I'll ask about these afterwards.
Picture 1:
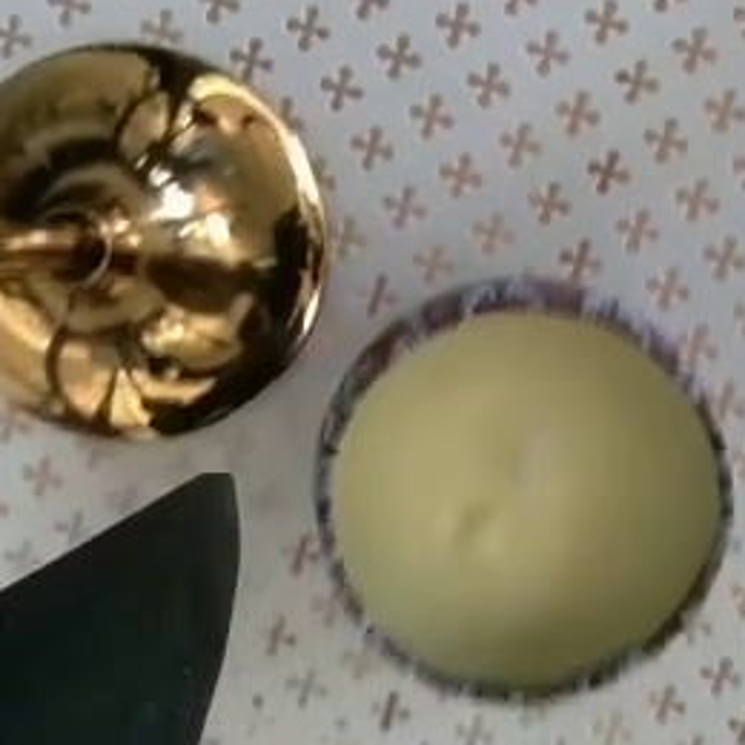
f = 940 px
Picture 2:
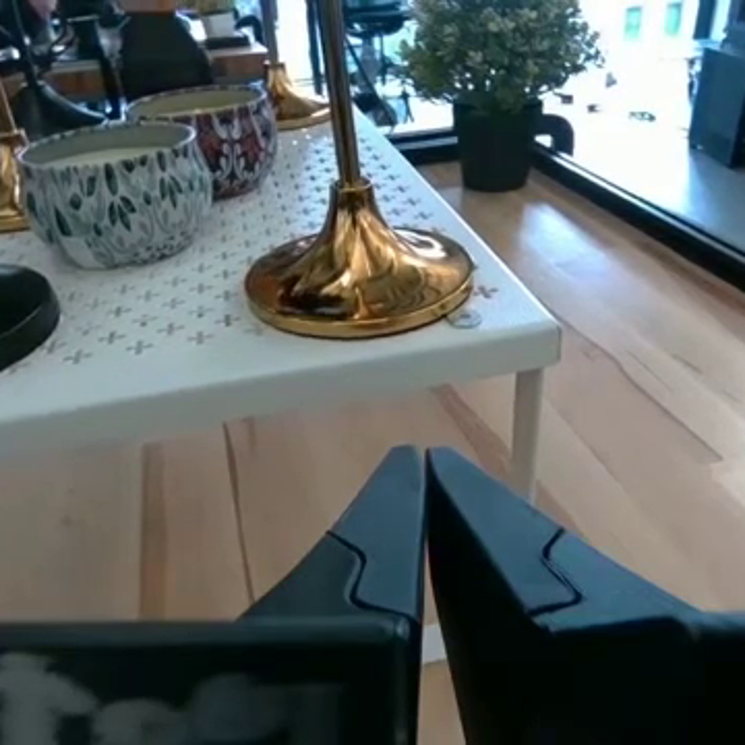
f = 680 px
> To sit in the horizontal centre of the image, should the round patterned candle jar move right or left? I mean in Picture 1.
Left.
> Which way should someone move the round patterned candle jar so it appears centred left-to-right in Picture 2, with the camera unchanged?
Right.
